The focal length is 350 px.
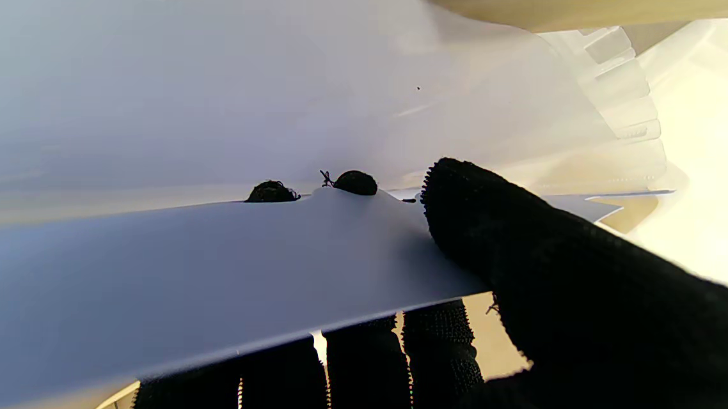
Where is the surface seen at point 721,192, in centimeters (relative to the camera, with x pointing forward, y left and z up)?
(40.7, -42.2, 1.5)

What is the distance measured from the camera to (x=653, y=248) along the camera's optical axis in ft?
1.32

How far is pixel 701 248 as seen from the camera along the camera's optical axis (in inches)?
15.32

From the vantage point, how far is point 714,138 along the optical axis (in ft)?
1.42

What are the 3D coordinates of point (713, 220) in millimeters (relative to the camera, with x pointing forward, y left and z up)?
(397, -401, -19)

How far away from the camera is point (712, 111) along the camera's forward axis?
44.9 centimetres

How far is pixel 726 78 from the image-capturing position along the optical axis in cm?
46.3

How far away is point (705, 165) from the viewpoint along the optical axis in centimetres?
42.4

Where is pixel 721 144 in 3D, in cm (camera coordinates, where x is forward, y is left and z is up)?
(42.9, -44.4, 7.5)

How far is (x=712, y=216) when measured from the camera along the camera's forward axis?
39.9 centimetres

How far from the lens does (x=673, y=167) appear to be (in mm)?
433

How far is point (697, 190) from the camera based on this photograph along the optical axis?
0.41 m
